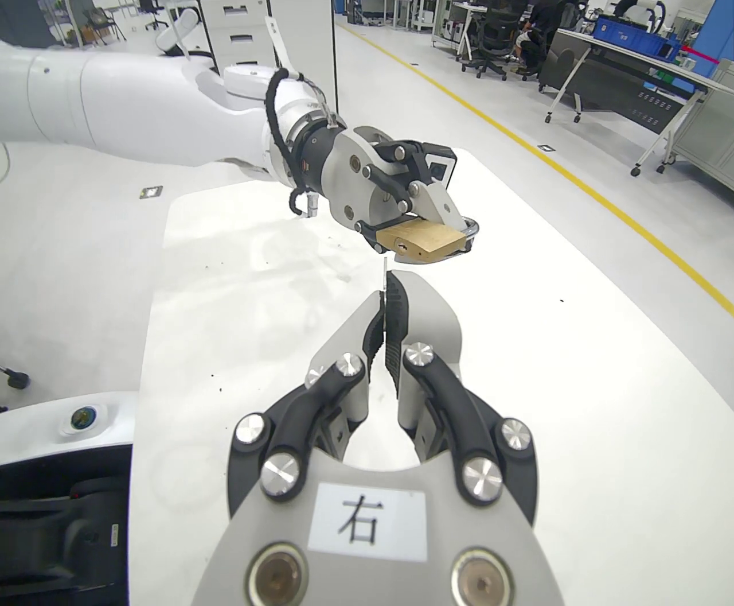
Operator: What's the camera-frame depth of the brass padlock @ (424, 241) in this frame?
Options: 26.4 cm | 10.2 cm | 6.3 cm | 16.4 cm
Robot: 16.4 cm
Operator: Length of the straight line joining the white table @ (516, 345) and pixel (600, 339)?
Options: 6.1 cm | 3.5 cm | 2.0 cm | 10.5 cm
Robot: 10.5 cm
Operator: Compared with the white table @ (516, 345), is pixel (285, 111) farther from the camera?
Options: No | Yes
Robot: No
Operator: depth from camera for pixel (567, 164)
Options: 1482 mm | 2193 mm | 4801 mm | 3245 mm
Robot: 2193 mm
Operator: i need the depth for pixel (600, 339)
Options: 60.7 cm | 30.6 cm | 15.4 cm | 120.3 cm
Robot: 30.6 cm
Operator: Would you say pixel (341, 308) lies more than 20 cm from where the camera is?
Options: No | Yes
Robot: Yes
